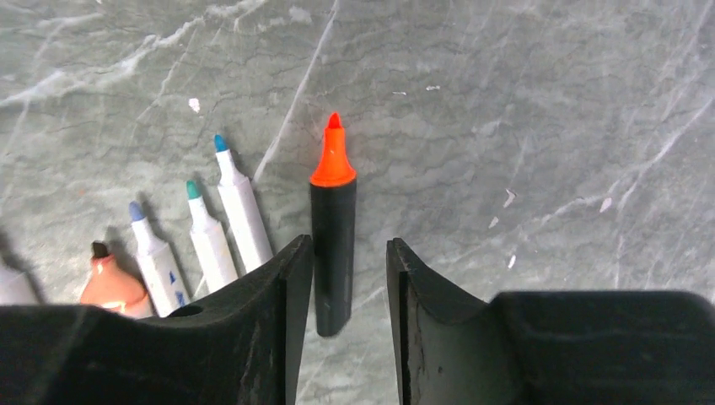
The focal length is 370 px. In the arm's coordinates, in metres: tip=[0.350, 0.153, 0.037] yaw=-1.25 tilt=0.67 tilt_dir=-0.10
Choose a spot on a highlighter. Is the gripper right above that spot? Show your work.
Highlighter: at (334, 179)
Going straight down, the gripper lands at: (342, 236)
Offset right in the picture ≈ -0.003 m
Offset up in the picture ≈ 0.025 m
Picture right, in the arm's axes = (cos(yaw), sin(yaw)) = (cos(-1.25), sin(-1.25)) = (0.315, -0.949)
Picture up, in the arm's axes = (-sin(yaw), cos(yaw)) = (0.949, 0.315)
Move = offset right × picture right + offset up × picture up = -0.003 × (0.315, -0.949) + 0.025 × (0.949, 0.315) = (0.023, 0.011) m
Target = tip + move = (0.350, 0.153) + (0.023, 0.011) = (0.373, 0.164) m
Distance to move = √(0.023² + 0.011²) = 0.025 m
Lined up (within 0.02 m)? 0.025 ≥ 0.02, so no
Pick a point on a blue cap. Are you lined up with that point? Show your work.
Blue cap: at (137, 215)
Going straight down, the gripper lands at: (342, 236)
Offset right in the picture ≈ -0.079 m
Offset up in the picture ≈ 0.016 m
Picture right, in the arm's axes = (cos(yaw), sin(yaw)) = (cos(-1.25), sin(-1.25)) = (0.315, -0.949)
Picture up, in the arm's axes = (-sin(yaw), cos(yaw)) = (0.949, 0.315)
Move = offset right × picture right + offset up × picture up = -0.079 × (0.315, -0.949) + 0.016 × (0.949, 0.315) = (-0.010, 0.080) m
Target = tip + move = (0.350, 0.153) + (-0.010, 0.080) = (0.340, 0.233) m
Distance to move = √((-0.010)² + 0.080²) = 0.081 m
Lined up (within 0.02 m)? 0.081 ≥ 0.02, so no
